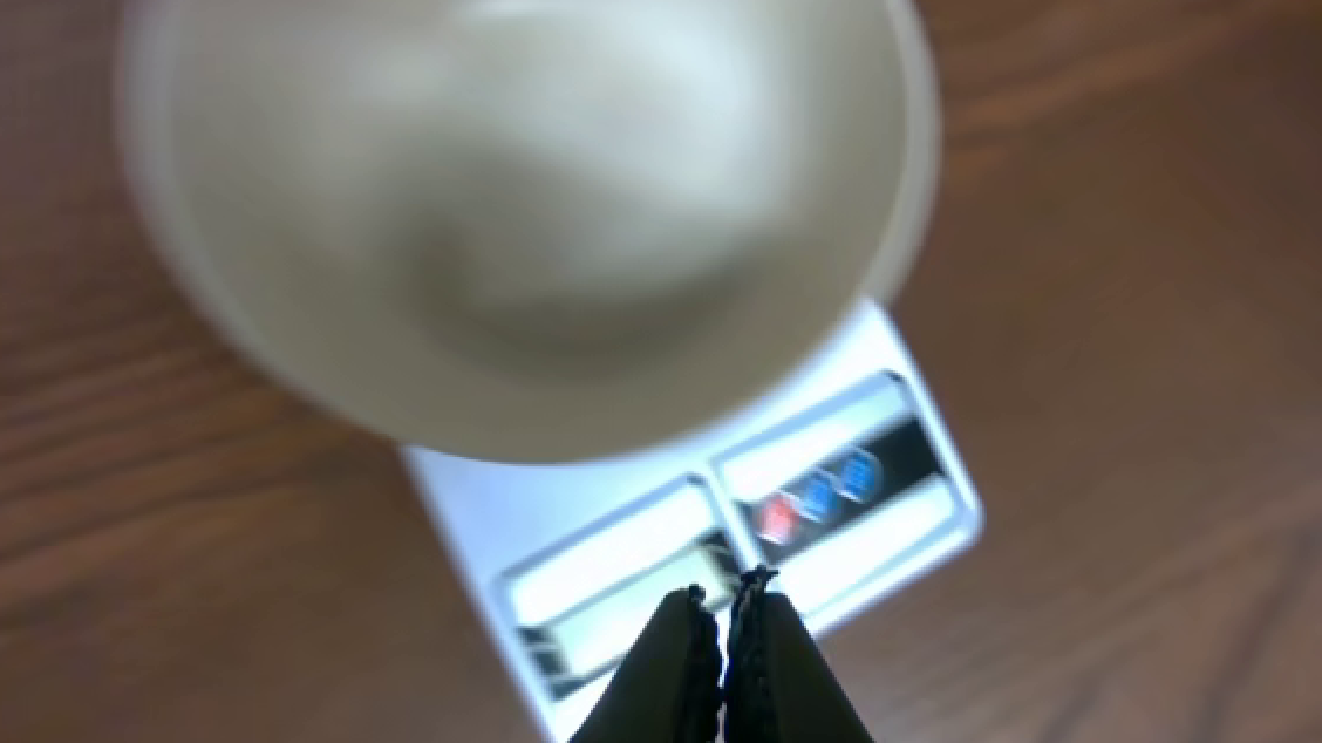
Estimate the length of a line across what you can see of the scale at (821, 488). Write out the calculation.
Actual span ≈ 15.4 cm
Edge pixels: (474, 600), (935, 403)
Span in the image = √((935 − 474)² + (600 − 403)²) = 501 px
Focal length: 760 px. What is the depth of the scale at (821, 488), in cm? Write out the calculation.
Depth = focal length × actual span / span in the image = 760 × 15.4 / 501 = 23.4 cm
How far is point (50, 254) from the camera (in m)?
0.24
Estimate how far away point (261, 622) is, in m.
0.23
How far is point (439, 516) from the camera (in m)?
0.22
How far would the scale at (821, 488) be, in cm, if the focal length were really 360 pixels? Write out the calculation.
Depth = focal length × actual span / span in the image = 360 × 15.4 / 501 = 11.1 cm
